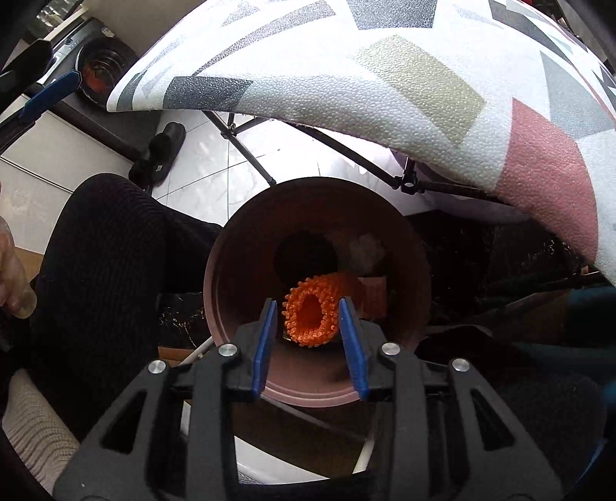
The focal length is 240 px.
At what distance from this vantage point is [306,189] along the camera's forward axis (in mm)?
279

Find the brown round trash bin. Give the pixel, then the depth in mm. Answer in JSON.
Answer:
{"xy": [418, 269], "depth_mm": 227}

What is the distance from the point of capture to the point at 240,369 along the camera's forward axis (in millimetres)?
73

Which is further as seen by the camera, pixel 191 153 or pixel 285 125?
pixel 191 153

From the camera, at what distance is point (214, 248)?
0.280 m

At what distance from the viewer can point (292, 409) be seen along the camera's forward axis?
390 mm

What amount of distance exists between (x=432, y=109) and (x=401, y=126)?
20 mm

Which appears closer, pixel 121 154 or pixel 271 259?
pixel 271 259

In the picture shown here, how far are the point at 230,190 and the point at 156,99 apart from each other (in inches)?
22.15

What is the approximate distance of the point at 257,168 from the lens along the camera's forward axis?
0.587 m

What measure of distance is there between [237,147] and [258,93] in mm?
406

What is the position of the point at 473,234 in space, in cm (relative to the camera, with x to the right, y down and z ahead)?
(41.6, -3.3, 49.4)

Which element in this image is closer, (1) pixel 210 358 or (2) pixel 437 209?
(1) pixel 210 358

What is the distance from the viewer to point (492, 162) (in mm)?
80

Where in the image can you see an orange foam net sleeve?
(313, 310)

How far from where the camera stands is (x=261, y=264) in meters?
0.357

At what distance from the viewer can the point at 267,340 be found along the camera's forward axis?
9.2 centimetres

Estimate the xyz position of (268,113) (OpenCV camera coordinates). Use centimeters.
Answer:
(-2.4, -8.1, 12.6)

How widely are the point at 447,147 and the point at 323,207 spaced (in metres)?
0.229
